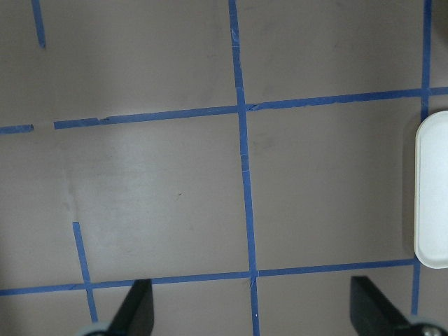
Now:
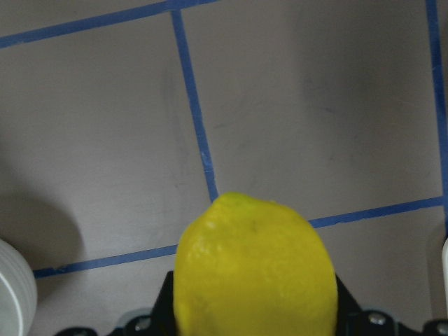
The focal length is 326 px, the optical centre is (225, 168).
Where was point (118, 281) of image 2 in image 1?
[151, 135]
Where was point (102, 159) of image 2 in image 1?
[150, 27]
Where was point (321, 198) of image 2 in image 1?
[324, 79]
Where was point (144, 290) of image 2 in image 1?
[171, 145]
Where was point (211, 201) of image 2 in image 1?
[234, 73]
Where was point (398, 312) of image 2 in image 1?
[376, 186]
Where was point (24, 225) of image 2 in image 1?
[79, 78]
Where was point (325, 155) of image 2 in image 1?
[331, 43]
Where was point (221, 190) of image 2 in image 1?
[244, 64]
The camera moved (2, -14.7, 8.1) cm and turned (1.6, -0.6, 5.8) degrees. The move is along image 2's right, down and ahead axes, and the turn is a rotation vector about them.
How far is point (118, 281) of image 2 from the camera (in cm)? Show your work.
Same point in image 1: (151, 135)
Lens distortion: small
With the camera's turn undone = (151, 135) rotated by (-1.6, 0.6, -5.8) degrees = (152, 152)
Disparity in y = 152 - 281 = -129 px
Pixels from centre = 152 - 168 = -16 px
Depth = (focal length * move down - pixels from centre * move ahead) / disparity = (326 * (-14.7) - (-16) * 8.1) / (-129) = (-4792.2 - (-129.6)) / (-129) = -4662.6 / (-129) = 36.1 cm
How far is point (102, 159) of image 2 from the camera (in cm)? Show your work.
Same point in image 1: (150, 27)
Lens distortion: small
With the camera's turn undone = (150, 27) rotated by (-1.6, 0.6, -5.8) degrees = (141, 46)
Disparity in y = 46 - 159 = -113 px
Pixels from centre = 46 - 168 = -122 px
Depth = (focal length * move down - pixels from centre * move ahead) / disparity = (326 * (-14.7) - (-122) * 8.1) / (-113) = (-4792.2 - (-988.2)) / (-113) = -3804 / (-113) = 33.7 cm
